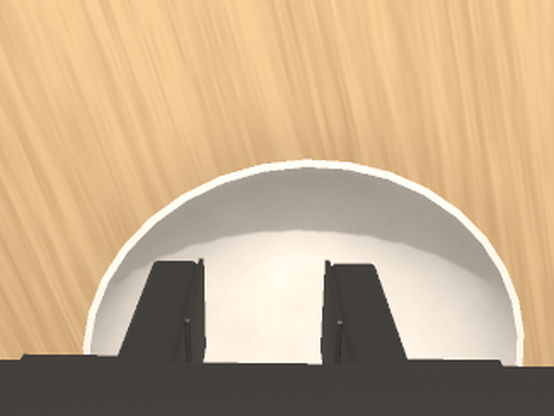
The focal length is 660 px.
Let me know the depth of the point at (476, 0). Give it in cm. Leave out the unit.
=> 28.1
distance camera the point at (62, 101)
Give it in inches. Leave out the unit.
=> 11.4
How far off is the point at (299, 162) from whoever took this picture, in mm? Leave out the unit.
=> 256
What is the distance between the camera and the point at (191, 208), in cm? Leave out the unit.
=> 27.4
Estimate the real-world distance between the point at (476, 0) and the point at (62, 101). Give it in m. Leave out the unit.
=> 0.183
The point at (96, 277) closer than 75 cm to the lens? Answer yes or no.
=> Yes
